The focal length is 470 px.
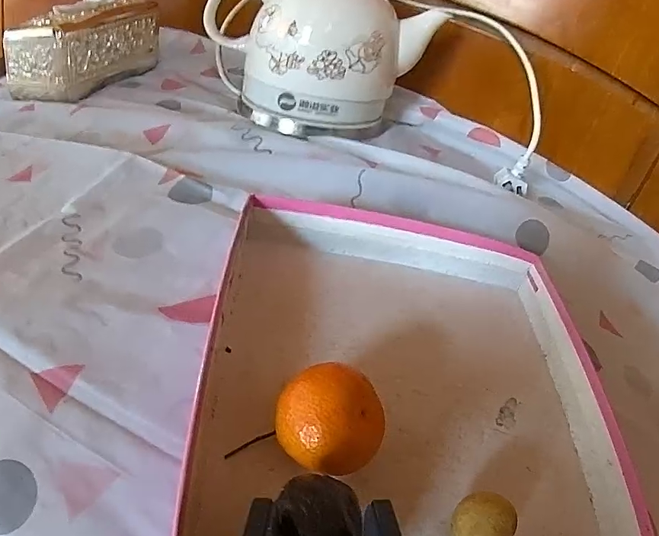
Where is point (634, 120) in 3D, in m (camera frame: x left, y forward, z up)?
(-0.328, 0.423, 0.187)

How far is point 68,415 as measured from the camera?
0.16m

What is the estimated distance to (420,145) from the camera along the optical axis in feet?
1.54

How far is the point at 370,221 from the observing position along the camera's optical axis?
0.27m

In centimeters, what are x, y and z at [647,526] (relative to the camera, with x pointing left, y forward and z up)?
(-13.7, 14.2, -9.8)

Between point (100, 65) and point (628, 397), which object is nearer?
point (628, 397)

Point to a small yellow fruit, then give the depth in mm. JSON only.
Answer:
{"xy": [484, 526], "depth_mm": 136}

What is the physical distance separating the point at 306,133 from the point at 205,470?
342mm

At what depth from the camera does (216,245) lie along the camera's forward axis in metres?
0.27

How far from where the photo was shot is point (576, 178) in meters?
0.47

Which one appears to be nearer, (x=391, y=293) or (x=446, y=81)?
(x=391, y=293)

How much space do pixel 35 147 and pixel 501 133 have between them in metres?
0.47

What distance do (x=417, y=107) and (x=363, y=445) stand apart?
43.7 centimetres

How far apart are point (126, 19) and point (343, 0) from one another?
25.4 centimetres

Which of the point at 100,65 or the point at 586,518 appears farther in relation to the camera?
the point at 100,65

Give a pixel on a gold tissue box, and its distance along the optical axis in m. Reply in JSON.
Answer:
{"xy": [80, 49], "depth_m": 0.413}

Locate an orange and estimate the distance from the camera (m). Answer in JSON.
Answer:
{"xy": [329, 417], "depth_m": 0.146}

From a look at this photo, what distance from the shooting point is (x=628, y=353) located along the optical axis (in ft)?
0.96

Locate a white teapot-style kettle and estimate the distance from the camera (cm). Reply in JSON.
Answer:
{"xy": [322, 59], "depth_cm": 38.3}

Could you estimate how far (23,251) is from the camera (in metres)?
0.23

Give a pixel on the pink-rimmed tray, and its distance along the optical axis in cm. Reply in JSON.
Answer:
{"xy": [599, 393], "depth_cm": 19.9}

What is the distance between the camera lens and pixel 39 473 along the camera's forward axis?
13.7 centimetres
